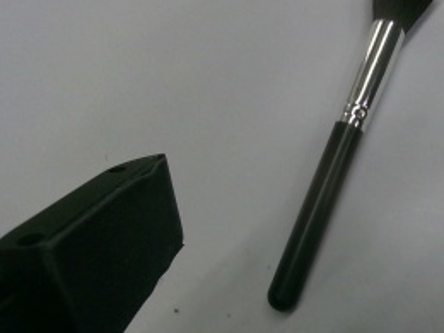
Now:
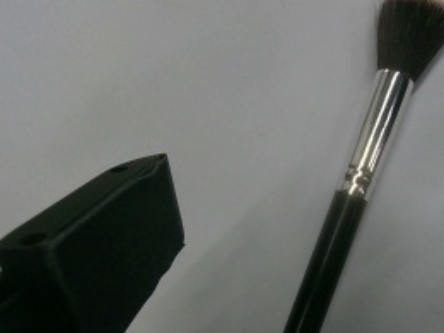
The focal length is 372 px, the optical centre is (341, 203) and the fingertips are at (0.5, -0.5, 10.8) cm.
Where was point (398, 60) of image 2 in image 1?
[392, 10]
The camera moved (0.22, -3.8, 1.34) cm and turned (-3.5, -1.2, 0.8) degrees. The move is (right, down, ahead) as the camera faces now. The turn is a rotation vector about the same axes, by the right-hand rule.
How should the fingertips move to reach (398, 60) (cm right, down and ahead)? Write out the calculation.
Match in image 1: (392, 10)
Lens distortion: small
Without the rotation = (392, 10) rotated by (3.5, 1.2, -0.8) degrees = (399, -21)
Parallax in y = -21 - 60 = -81 px
Pixels from centre = -21 - 203 = -224 px
Depth = (focal length × move down - pixels from centre × move ahead) / parallax = (372 × (-3.8) - (-224) × 1.34) / (-81) = (-1413.6 - (-300.16)) / (-81) = -1113.44 / (-81) = 13.7 cm
Right of the camera = (x - centre x) × depth / focal length = (398 - 341) × 13.7 / 372 = 2.1 cm
Down from the camera = (y - centre y) × depth / focal length = (60 - 203) × 13.7 / 372 = -5.3 cm
Offset = (right, down, depth) - fingertips = (2.1, -5.3, 13.7) - (0.5, -0.5, 10.8) = (1.6, -4.8, 2.9) cm
Between the fingers? no
